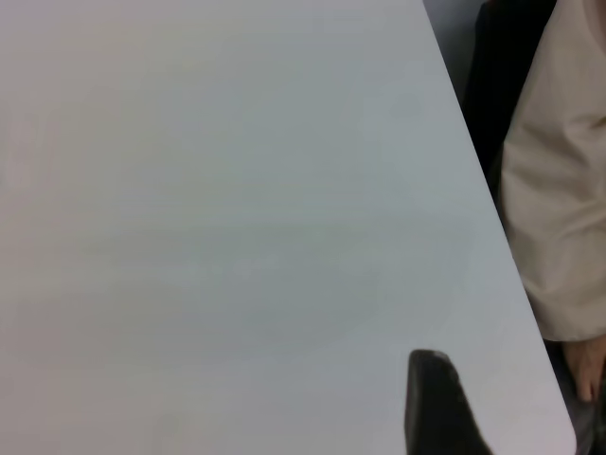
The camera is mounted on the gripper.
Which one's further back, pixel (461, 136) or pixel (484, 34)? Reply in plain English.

It's pixel (484, 34).

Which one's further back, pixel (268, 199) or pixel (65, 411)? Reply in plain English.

It's pixel (268, 199).

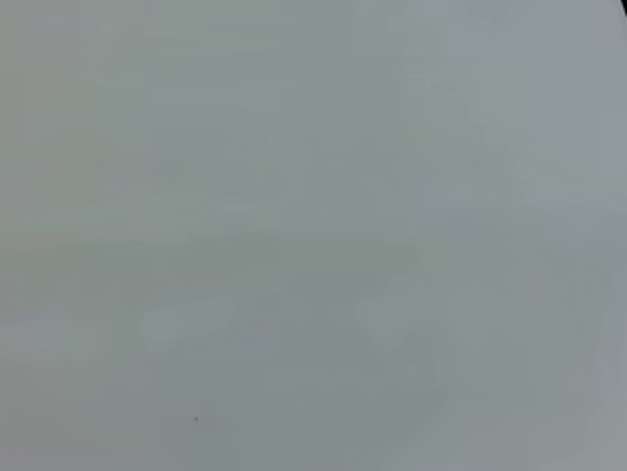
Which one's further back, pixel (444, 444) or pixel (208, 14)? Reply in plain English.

It's pixel (208, 14).

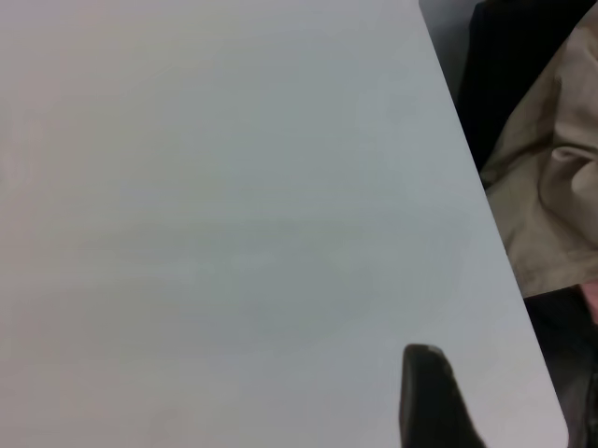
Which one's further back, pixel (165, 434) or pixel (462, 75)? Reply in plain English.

It's pixel (462, 75).

